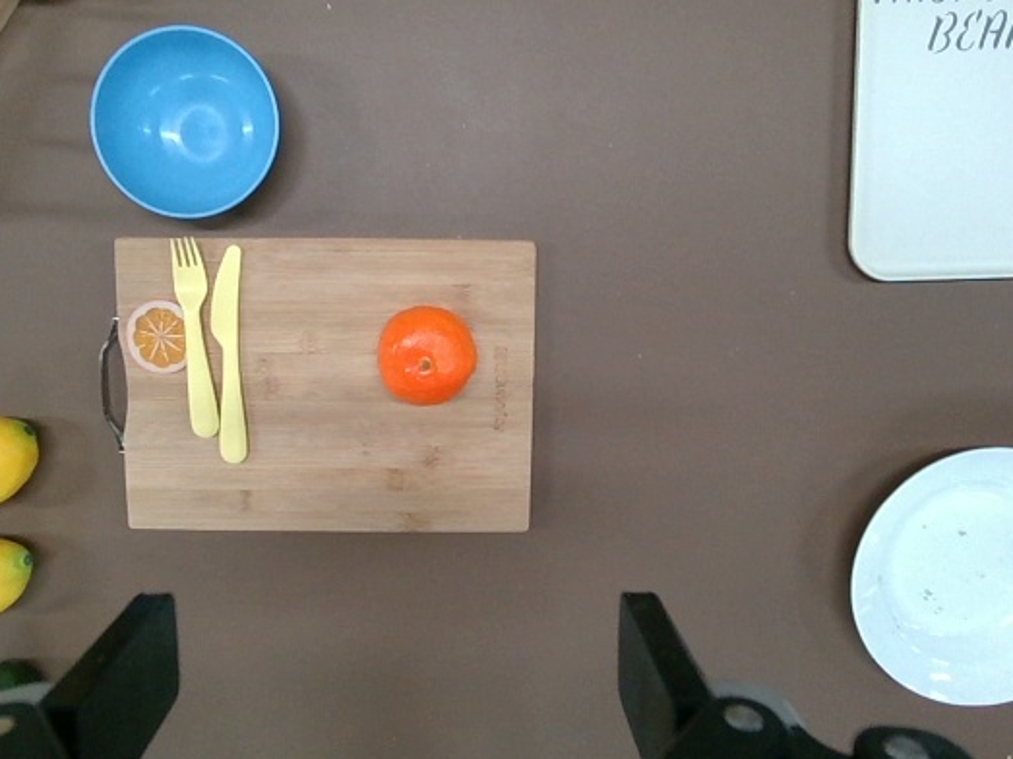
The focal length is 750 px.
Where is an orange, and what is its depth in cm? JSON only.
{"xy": [427, 347], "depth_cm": 54.1}
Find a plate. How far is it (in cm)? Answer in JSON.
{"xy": [955, 579], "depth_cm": 63.4}
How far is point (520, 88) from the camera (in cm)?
58.7
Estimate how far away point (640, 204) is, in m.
0.599
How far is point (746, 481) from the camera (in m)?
0.628
